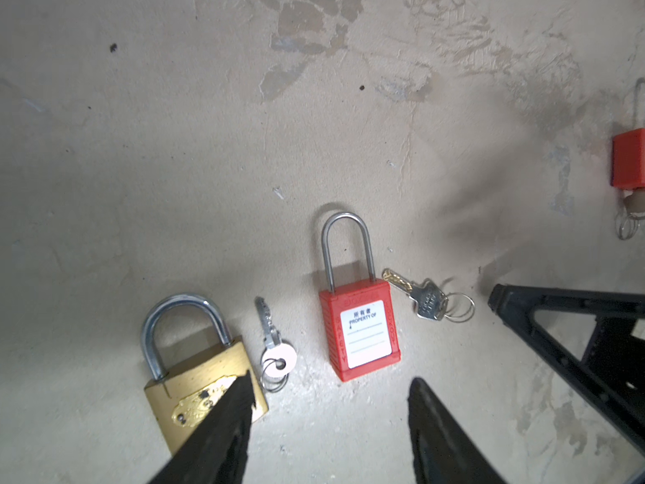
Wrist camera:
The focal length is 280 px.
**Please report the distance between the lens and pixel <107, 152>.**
5.6 inches

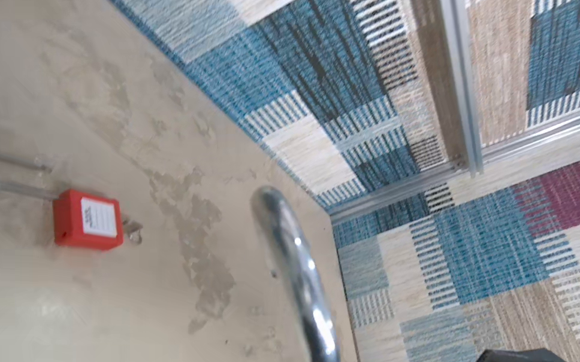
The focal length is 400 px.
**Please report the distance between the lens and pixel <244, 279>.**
21.6 inches

